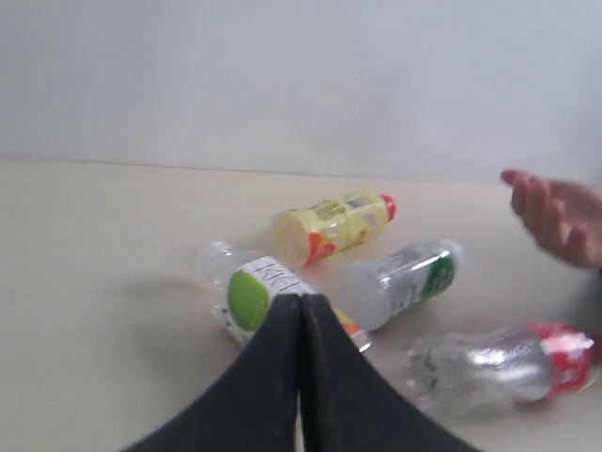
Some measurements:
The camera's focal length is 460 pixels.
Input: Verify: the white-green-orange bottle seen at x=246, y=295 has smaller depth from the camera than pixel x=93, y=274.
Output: yes
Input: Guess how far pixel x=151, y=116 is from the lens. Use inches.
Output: 24.6 inches, roughly.
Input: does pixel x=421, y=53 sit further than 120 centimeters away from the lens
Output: no
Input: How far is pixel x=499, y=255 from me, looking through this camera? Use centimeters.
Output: About 64.2 centimeters from the camera.
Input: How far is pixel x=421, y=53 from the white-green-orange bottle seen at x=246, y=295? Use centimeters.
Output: Around 51.5 centimeters.
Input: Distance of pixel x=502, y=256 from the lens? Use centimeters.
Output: About 64.1 centimeters from the camera.
